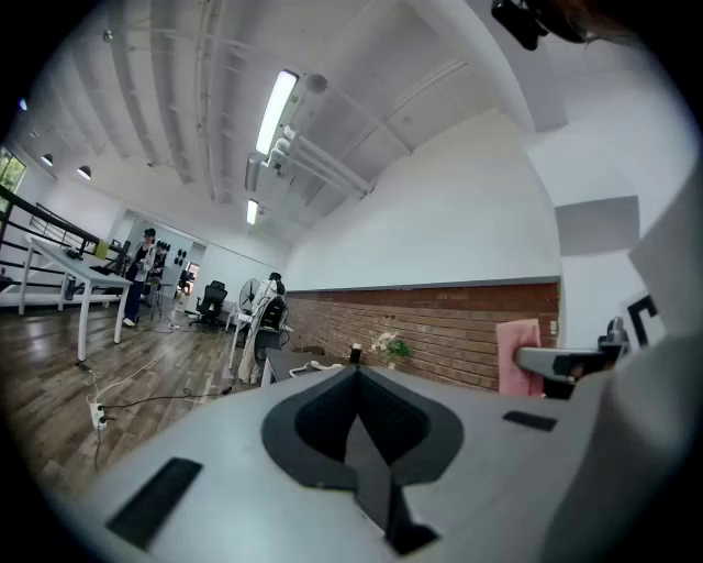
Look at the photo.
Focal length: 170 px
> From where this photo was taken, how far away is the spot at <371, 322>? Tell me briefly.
The spot at <371, 322> lies at roughly 4.9 feet from the camera.
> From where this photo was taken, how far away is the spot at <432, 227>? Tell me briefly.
The spot at <432, 227> lies at roughly 3.6 feet from the camera.
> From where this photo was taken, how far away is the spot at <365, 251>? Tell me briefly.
The spot at <365, 251> lies at roughly 5.6 feet from the camera.
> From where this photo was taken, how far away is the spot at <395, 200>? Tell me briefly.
The spot at <395, 200> lies at roughly 5.1 feet from the camera.
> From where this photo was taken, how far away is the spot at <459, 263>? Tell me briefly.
The spot at <459, 263> lies at roughly 2.8 feet from the camera.
